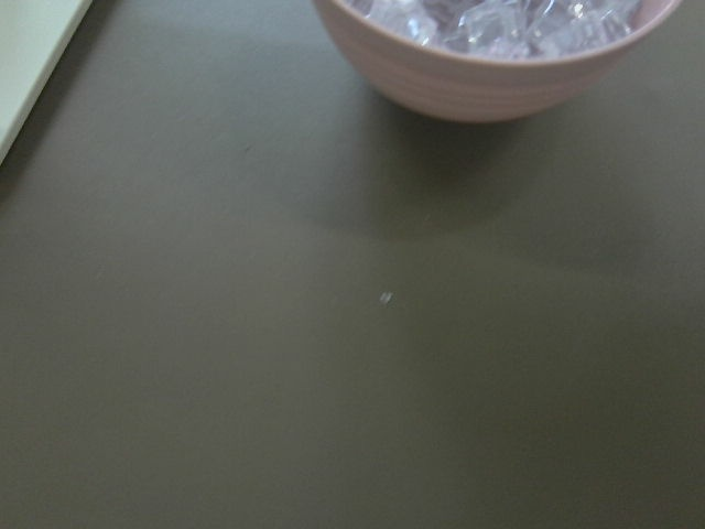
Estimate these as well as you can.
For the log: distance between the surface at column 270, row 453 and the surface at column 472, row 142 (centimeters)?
roughly 20.2 centimeters

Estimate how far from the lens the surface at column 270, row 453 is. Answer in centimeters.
Maybe 22.8 centimeters.

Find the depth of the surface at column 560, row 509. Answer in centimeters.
It's about 22.2 centimeters away.

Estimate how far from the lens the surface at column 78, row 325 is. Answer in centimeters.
It's roughly 25.0 centimeters from the lens.

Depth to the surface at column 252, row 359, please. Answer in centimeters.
It's about 24.5 centimeters away.

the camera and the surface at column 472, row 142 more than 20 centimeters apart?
Yes.

